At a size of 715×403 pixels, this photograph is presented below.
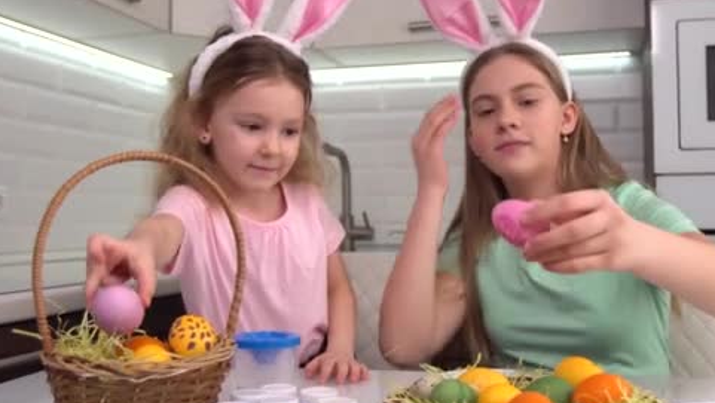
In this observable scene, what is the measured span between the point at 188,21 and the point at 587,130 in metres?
1.31

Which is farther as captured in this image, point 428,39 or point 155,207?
point 428,39

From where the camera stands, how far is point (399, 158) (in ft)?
9.34

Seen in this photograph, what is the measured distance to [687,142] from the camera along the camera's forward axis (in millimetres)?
2085

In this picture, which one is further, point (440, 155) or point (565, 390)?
point (440, 155)

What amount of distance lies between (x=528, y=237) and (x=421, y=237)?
0.49 m

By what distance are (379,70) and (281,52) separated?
1544 mm

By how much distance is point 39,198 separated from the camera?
2.31 meters

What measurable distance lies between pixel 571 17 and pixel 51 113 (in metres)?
1.44

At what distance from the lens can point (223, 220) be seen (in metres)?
1.38

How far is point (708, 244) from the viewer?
1.04m

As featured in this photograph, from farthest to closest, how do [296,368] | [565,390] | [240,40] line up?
[240,40] > [296,368] > [565,390]

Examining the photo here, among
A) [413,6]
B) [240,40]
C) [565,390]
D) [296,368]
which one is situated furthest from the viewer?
[413,6]

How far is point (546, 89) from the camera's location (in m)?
1.35

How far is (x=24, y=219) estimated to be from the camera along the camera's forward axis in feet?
7.38

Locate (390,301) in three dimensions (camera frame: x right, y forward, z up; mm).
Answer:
(49, 1291, -150)

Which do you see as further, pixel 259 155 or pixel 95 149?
pixel 95 149

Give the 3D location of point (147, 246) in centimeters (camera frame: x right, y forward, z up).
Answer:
(-23, 97, -5)

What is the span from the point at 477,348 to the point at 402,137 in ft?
5.18

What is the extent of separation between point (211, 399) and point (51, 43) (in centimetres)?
185

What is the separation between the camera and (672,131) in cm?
210

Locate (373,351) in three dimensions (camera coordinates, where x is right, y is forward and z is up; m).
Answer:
(0.03, 1.69, -0.29)

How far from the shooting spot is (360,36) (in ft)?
8.19
